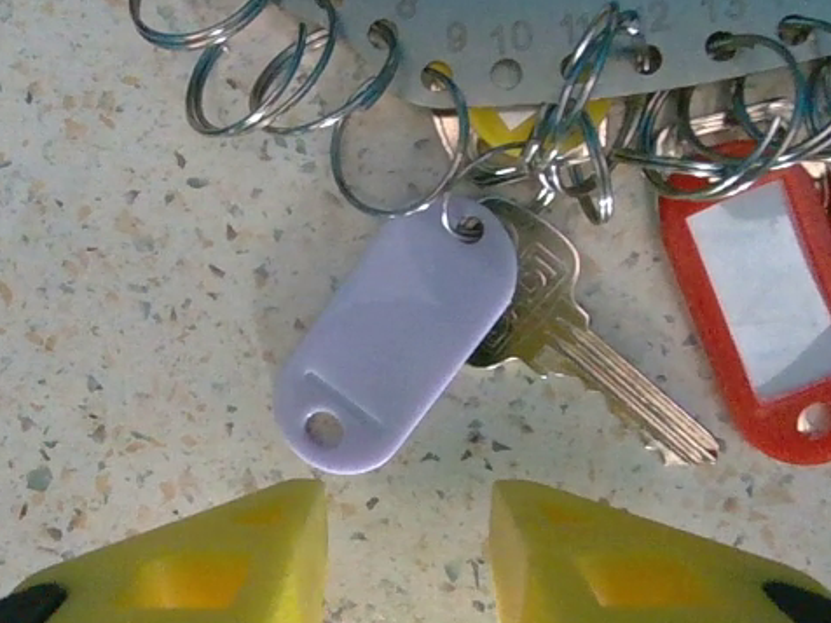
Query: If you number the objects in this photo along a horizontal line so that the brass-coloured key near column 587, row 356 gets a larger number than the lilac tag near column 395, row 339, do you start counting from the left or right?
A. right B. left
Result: B
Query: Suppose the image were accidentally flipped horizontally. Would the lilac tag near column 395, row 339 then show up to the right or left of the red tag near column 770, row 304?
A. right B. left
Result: A
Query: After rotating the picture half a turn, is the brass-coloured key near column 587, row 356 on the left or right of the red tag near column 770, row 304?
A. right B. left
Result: A
